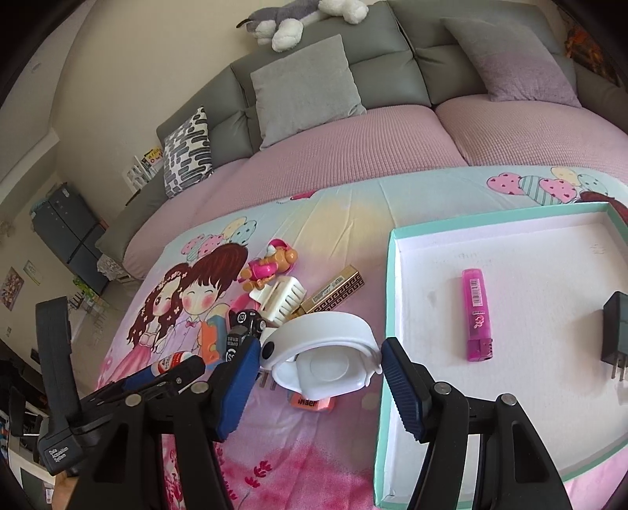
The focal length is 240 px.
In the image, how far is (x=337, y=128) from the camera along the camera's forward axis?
614 millimetres

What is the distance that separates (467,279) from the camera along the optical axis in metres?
0.18

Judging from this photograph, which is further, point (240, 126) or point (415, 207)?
point (240, 126)

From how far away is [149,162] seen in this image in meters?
1.40

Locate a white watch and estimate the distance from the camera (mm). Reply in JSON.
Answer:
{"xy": [325, 357], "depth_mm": 132}

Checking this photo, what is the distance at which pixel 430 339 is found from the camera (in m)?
0.17

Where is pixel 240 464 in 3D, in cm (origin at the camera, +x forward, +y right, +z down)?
(16.7, -7.3, 17.4)

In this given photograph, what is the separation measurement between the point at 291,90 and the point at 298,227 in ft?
2.18

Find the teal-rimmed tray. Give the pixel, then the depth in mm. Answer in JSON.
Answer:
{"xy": [388, 297], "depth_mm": 185}

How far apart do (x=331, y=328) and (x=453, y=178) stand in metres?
0.30

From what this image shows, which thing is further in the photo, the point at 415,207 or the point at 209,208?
the point at 209,208

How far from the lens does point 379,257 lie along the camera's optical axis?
255mm

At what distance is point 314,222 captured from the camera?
0.34 m

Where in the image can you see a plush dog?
(298, 17)

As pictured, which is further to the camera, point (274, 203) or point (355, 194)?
point (274, 203)

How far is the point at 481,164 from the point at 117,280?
3.30 meters

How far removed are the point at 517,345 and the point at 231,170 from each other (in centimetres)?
108.0

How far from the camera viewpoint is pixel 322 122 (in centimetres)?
68.5

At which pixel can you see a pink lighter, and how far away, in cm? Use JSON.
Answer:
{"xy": [476, 316], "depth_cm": 15.6}

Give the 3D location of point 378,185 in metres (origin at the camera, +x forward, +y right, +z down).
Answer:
(0.341, 0.091, -0.140)

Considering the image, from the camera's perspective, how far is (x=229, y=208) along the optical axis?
562 mm

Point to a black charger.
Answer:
[616,334]
